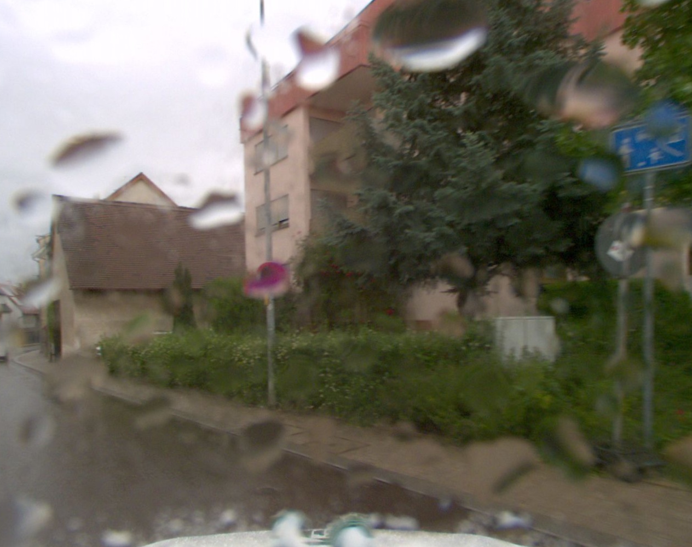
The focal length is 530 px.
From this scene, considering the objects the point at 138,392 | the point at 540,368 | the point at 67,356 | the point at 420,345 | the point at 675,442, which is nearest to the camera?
the point at 675,442

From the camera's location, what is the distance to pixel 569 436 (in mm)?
5698

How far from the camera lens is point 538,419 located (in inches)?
239

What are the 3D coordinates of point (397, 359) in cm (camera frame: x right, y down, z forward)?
(72, 125, 766)

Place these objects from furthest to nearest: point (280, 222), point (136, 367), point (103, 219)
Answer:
point (103, 219) → point (280, 222) → point (136, 367)

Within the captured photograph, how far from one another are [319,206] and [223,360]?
4.17 meters

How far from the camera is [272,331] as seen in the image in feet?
62.0

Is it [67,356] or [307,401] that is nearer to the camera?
[307,401]

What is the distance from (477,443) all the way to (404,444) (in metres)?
0.97

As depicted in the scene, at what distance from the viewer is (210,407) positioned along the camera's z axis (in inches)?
417

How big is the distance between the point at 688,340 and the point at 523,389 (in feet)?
12.1

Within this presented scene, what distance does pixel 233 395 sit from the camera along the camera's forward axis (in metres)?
11.7

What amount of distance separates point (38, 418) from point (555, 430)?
31.6 ft

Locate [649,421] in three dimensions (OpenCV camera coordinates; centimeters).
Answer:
(325, 159, 577)

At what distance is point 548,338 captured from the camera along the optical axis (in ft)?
24.9

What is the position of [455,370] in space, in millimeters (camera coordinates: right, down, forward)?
(1461, 1307, 7180)

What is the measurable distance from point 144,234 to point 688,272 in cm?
2670

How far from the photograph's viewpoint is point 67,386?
27.7 m

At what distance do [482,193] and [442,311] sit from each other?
9.16m

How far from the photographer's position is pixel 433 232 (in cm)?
864

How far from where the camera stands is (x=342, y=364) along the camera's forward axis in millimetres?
8310

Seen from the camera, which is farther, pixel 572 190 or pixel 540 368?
pixel 572 190

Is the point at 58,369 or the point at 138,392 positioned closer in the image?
the point at 138,392
